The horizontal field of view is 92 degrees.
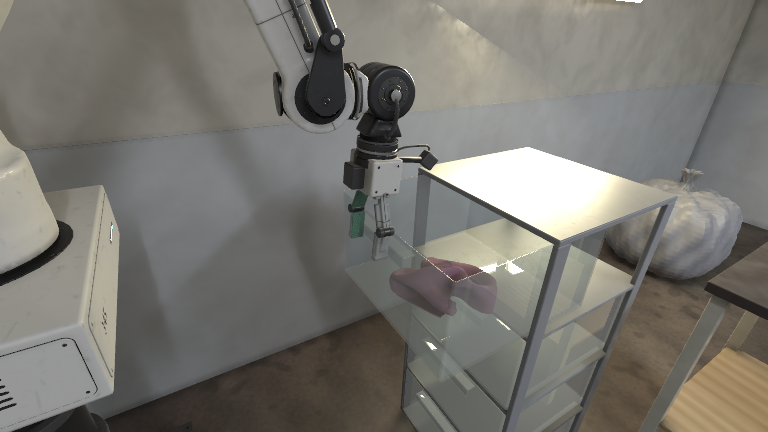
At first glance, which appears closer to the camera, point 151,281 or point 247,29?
point 247,29

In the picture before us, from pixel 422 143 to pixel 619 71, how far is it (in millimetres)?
1268

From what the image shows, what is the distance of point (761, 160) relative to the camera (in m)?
2.511

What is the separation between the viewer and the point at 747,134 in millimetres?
2543

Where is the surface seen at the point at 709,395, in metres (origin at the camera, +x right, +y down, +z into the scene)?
(0.930, 0.513, 1.061)

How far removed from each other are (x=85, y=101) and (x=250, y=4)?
0.735 metres

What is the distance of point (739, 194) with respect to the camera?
264.7 centimetres

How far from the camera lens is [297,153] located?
3.915 feet

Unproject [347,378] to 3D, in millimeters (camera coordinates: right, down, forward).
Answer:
(-137, 608, 1389)

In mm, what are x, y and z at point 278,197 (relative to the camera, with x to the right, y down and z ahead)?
(-347, -61, 1221)

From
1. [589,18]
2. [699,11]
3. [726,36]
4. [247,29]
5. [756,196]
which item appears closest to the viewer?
[247,29]

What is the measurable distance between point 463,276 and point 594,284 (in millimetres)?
337

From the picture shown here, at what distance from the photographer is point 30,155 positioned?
33.80 inches

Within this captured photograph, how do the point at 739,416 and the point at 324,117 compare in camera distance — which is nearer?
the point at 324,117

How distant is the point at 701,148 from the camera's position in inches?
109.34

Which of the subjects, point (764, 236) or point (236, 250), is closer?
point (236, 250)

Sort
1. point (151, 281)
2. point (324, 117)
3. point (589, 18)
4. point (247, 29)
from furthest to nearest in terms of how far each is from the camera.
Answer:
1. point (589, 18)
2. point (151, 281)
3. point (247, 29)
4. point (324, 117)

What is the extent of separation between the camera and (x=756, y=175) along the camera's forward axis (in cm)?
254.9

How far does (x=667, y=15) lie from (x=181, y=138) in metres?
2.394

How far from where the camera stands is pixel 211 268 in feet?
3.940

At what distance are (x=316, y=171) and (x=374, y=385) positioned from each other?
2.641ft

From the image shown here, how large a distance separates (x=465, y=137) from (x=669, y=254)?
1.266 metres

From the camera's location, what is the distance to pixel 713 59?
241.0cm
